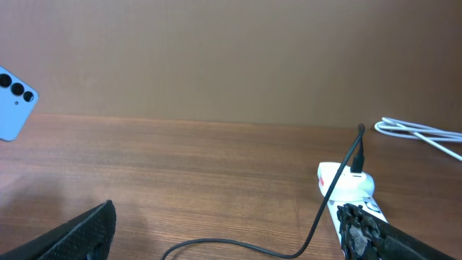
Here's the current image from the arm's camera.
> From the tips of the fingers, how far is it to the phone in millimetres?
The gap is 309 millimetres.
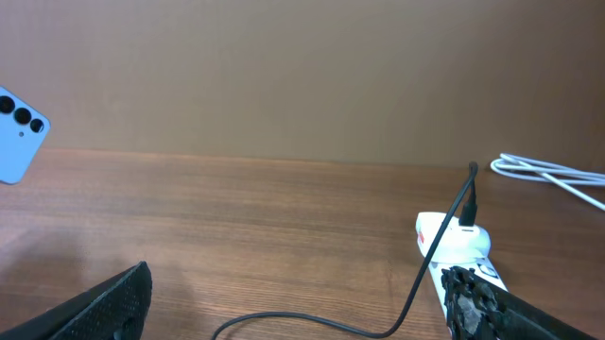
> From the tips of the fingers, how far is it to the phone in millimetres?
The gap is 308 millimetres.
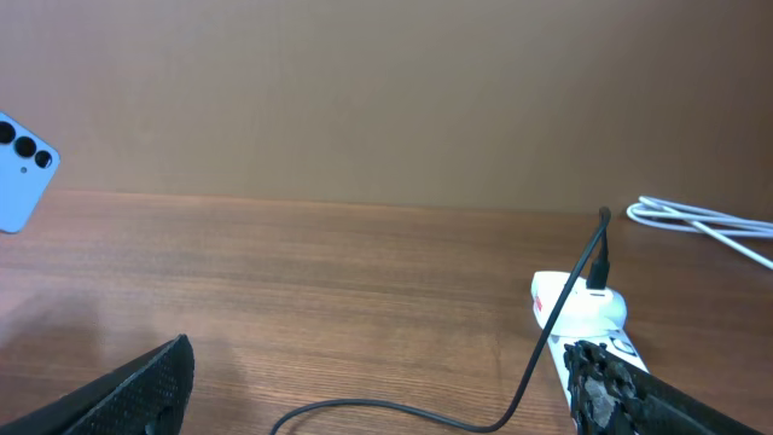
> From the tips of the fingers, how far is it to the phone seen at (x=28, y=155) in millimetres?
The gap is 309 millimetres.
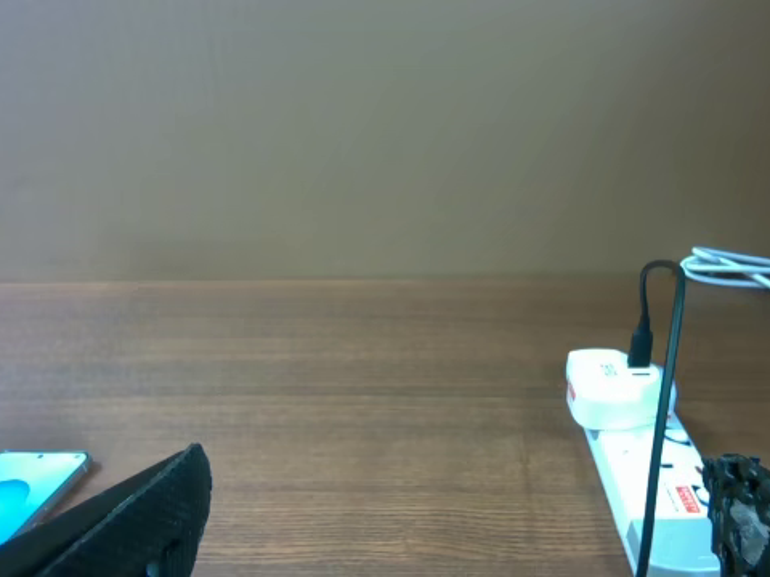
> From the tips of the fingers, how far is it to the white adapter seen at (x=611, y=390) in millimetres?
The gap is 271 millimetres.
